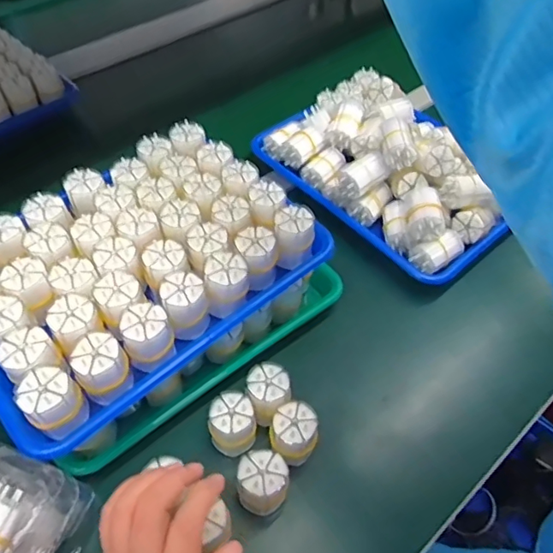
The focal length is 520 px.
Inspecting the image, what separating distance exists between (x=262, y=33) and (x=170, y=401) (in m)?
0.564

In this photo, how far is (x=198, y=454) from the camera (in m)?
0.477

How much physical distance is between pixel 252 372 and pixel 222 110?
21.17 inches

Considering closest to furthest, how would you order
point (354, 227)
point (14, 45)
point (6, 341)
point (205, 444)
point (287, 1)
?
point (6, 341)
point (205, 444)
point (354, 227)
point (287, 1)
point (14, 45)

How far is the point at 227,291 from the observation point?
449 millimetres

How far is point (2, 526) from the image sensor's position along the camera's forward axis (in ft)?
1.090

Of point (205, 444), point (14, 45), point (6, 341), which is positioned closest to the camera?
point (6, 341)

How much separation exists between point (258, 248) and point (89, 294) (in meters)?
0.150

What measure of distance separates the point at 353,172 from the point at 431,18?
1.260 ft

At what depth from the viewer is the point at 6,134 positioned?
774 mm

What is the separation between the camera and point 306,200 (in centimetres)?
67.6

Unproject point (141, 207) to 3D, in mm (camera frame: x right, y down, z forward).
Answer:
(-129, -66, 494)

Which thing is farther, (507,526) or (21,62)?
(21,62)

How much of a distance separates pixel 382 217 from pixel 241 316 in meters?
0.244

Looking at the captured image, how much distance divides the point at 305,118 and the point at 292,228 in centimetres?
29.7

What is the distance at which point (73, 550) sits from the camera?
419 mm

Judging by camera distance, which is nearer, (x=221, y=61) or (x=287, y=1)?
(x=287, y=1)

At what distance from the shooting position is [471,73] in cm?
23.5

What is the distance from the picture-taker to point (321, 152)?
2.246 ft

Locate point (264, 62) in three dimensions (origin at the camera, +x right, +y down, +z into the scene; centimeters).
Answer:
(-1.9, -33.3, 80.4)

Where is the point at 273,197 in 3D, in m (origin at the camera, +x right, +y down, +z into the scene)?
(-0.003, -0.077, 0.504)

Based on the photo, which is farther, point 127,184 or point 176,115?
point 176,115

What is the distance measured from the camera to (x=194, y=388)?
1.713 feet
